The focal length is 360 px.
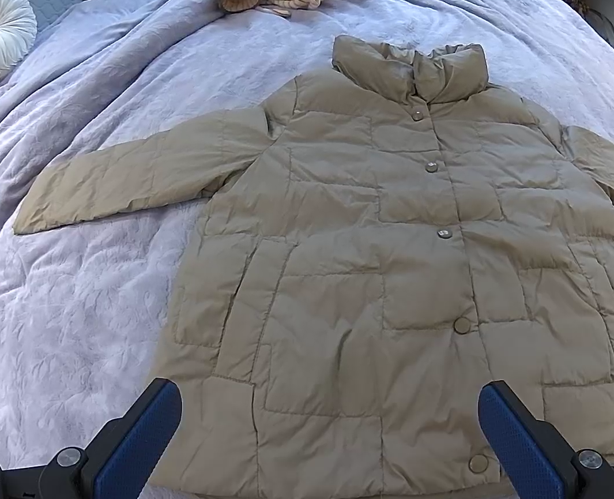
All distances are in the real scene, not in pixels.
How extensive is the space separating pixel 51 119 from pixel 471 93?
739 mm

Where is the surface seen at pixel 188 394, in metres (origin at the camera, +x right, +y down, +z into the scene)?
(-0.102, 0.121, 0.273)

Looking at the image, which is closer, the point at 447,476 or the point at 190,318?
the point at 447,476

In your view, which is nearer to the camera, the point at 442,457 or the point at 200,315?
the point at 442,457

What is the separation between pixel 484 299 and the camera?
0.296m

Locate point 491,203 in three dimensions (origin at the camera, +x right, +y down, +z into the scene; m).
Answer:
(0.207, -0.055, 0.362)

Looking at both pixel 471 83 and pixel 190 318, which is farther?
pixel 471 83

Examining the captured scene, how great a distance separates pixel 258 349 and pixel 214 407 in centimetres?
6.3

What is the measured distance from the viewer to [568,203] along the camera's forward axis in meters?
0.344

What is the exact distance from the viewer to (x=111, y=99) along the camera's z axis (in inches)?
23.78

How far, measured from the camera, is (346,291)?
0.318m

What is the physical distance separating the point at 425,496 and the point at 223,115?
50.8 centimetres

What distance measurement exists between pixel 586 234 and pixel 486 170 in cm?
14.5

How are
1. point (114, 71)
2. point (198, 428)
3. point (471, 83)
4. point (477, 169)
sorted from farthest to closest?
point (114, 71), point (471, 83), point (477, 169), point (198, 428)

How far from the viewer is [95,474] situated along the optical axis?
0.198 feet

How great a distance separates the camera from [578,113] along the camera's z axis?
0.481 metres

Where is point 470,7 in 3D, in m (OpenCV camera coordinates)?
(0.411, -0.646, 0.705)

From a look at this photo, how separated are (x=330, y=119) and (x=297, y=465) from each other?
38.6 cm

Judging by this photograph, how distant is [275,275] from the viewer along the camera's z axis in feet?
1.106

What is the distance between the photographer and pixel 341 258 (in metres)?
0.340

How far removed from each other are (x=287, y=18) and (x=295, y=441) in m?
0.841

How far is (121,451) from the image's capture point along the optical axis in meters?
0.071

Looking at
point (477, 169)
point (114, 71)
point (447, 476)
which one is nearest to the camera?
point (447, 476)
